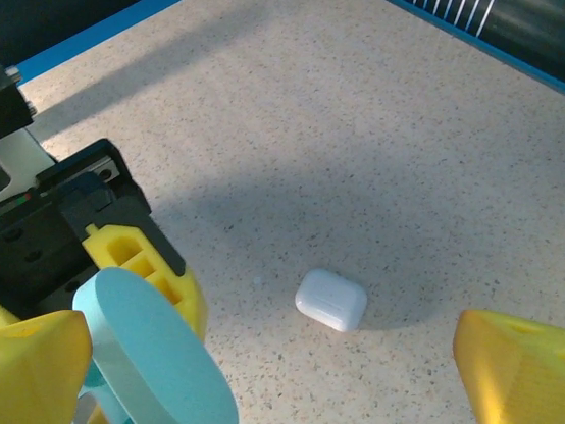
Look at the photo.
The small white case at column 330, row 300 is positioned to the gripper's right.
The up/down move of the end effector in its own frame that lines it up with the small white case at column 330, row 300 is 172 mm down.
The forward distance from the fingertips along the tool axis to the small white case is 198 mm.
